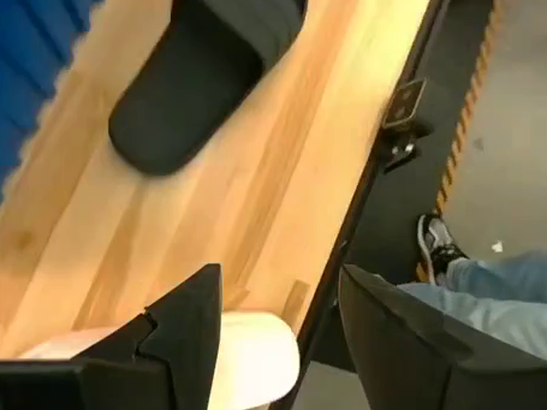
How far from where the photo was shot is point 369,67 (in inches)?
15.41

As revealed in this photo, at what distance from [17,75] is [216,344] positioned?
24.2 cm

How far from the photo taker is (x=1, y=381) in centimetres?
3.3

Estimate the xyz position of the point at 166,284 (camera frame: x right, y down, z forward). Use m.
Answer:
(-0.094, 0.069, 0.331)

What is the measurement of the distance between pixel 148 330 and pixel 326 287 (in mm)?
319

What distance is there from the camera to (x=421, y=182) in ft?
4.562

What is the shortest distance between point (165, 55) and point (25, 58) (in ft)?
0.335

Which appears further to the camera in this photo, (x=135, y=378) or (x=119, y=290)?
(x=119, y=290)

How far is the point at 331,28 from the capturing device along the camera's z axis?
1.254ft

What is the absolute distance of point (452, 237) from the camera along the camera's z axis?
4.676ft

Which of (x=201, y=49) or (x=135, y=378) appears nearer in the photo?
(x=135, y=378)

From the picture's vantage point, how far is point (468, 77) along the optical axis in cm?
145.7

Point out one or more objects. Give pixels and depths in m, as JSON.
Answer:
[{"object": "pink slide", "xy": [255, 354], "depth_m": 0.324}]

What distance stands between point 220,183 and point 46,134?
15.1 centimetres

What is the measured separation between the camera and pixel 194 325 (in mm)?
70

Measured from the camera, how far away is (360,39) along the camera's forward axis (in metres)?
0.390

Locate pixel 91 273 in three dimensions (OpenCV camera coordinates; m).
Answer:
(-0.153, 0.058, 0.315)

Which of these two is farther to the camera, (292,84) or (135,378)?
(292,84)
